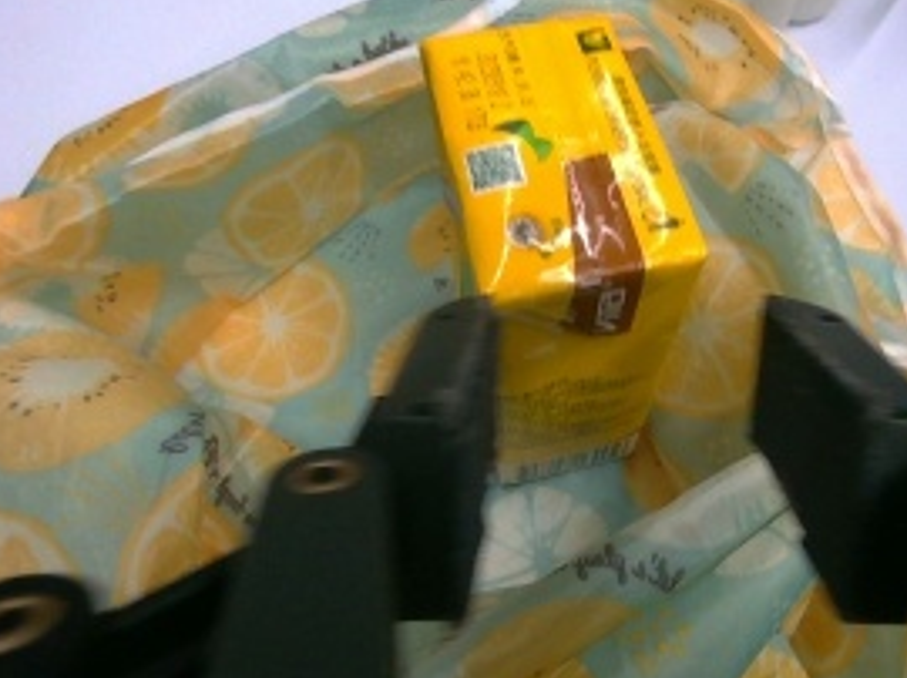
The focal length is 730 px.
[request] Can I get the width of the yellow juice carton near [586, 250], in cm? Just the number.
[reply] 3.9
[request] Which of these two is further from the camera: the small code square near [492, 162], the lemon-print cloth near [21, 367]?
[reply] lemon-print cloth
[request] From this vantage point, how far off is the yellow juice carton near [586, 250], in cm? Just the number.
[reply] 12.2
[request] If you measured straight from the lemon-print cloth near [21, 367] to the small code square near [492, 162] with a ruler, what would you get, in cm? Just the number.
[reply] 11.5
